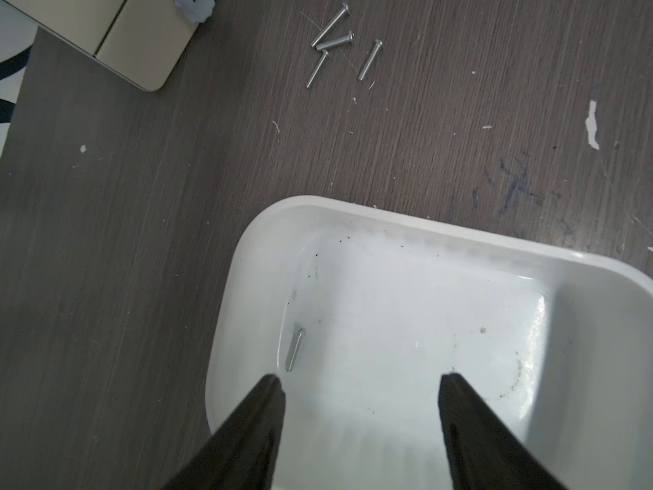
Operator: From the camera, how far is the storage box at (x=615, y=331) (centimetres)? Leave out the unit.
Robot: 14.4
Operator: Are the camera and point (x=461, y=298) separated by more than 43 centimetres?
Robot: no
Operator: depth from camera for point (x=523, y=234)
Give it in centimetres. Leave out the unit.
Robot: 18.4
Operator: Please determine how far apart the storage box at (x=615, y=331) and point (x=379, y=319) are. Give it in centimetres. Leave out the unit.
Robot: 14.3
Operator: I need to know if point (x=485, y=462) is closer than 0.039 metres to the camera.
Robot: no
